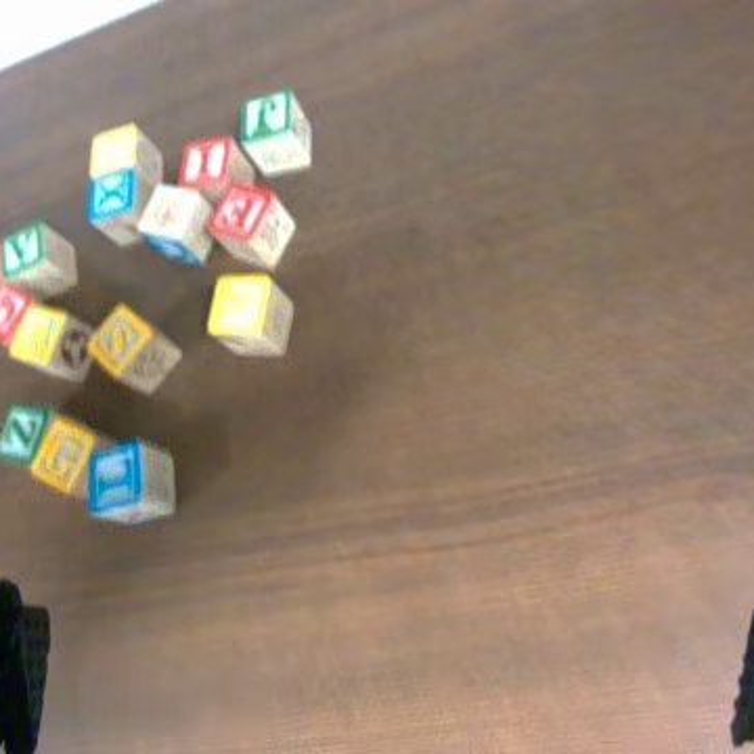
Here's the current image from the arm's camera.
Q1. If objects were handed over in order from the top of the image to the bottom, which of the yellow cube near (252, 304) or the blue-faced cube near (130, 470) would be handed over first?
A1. the yellow cube

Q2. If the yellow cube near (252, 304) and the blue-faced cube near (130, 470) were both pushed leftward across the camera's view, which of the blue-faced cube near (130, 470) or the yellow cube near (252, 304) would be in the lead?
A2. the blue-faced cube

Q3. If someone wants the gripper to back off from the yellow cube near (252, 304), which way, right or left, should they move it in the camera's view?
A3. right

